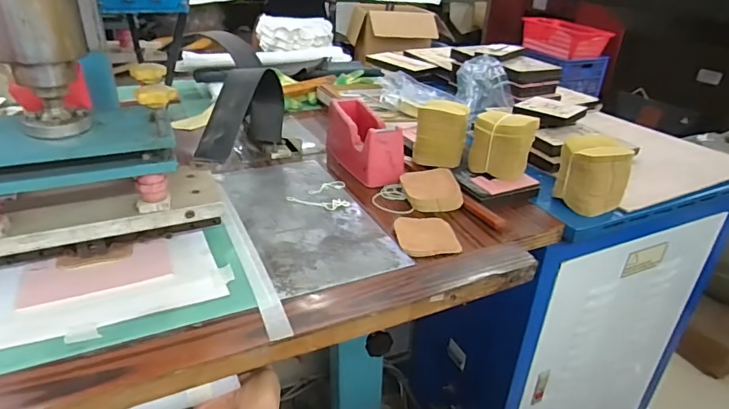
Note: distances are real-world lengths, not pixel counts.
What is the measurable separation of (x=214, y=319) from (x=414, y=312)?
220mm

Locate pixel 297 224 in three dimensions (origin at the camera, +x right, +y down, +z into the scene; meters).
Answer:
(-0.093, 0.028, 0.664)

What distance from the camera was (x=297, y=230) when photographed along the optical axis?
647mm

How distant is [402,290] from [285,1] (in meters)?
2.291

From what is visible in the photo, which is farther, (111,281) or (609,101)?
(609,101)

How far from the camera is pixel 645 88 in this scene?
2.041 m

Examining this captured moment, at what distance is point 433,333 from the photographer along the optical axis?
107.4cm

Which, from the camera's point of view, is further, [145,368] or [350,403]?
[350,403]

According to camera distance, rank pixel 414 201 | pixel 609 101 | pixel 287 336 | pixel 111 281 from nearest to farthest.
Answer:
pixel 287 336 < pixel 111 281 < pixel 414 201 < pixel 609 101

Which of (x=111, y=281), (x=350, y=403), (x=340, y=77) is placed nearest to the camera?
(x=111, y=281)

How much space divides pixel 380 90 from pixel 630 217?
64.4cm

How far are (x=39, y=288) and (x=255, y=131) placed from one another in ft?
1.492

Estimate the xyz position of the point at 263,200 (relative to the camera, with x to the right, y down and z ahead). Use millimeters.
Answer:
(-151, -6, 716)

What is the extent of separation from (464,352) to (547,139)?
455 millimetres

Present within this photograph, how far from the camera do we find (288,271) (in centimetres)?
56.9

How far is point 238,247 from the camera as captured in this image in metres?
0.603

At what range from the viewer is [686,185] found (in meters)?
0.784

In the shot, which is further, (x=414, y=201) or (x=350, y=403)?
(x=350, y=403)

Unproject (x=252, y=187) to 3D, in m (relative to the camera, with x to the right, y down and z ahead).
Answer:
(-0.176, -0.027, 0.749)

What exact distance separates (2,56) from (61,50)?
0.166 ft

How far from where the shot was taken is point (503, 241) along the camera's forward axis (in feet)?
2.146

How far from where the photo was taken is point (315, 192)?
0.747m

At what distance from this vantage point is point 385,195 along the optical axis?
747mm
